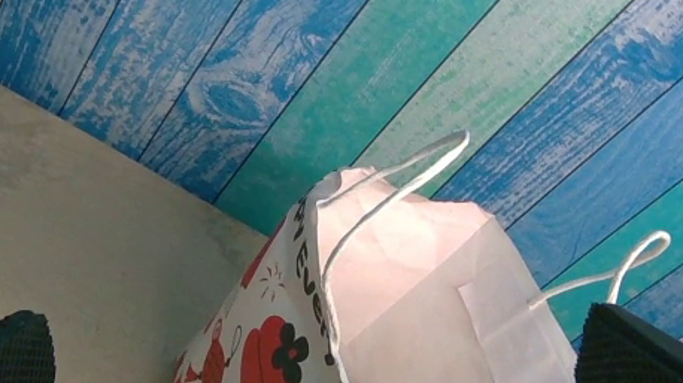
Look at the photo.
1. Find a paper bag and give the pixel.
[428, 377]
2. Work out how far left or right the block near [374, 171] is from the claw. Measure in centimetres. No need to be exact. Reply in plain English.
I can't find the block in this picture.
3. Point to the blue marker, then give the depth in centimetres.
I don't see any blue marker in this image.
